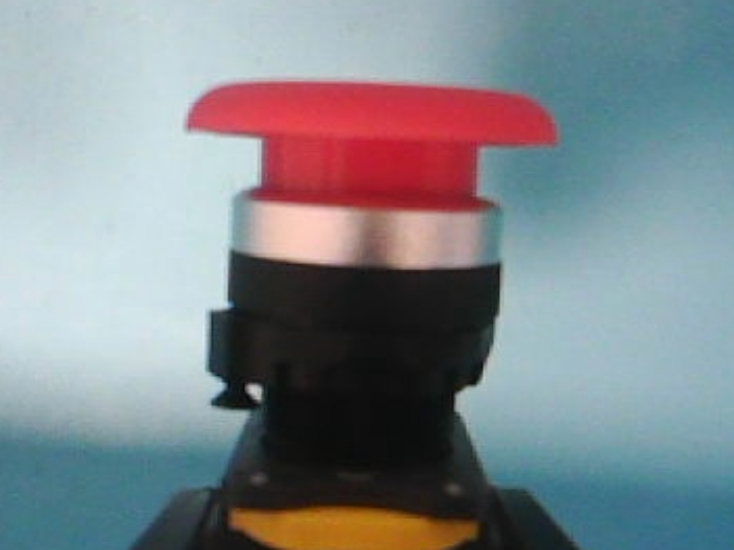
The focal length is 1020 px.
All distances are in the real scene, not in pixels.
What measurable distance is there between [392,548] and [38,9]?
0.547ft

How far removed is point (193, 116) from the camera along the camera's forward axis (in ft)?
0.326

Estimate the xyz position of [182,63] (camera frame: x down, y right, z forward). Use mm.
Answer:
(-45, -39, 219)

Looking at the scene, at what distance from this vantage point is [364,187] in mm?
95

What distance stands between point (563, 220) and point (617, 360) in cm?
3.3

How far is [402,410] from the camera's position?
95 millimetres

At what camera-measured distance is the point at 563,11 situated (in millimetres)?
216

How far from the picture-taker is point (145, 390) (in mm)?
227

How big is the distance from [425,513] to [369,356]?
0.015 m

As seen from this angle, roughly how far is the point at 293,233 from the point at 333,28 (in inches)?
5.21

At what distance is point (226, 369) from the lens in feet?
0.324

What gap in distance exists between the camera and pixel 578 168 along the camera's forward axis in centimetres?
21.8

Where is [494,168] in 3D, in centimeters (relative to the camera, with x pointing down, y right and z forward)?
(-2.3, 2.7, 21.8)

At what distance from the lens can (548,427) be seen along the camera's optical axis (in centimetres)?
22.4

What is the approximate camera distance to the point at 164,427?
22.8 cm

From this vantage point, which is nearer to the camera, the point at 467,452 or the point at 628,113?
the point at 467,452

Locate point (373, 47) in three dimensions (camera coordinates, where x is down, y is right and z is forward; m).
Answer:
(-0.048, 0.001, 0.217)

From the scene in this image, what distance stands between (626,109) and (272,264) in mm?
141

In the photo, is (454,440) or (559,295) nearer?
(454,440)

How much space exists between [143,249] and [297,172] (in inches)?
5.25

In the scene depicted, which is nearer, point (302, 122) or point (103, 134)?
point (302, 122)
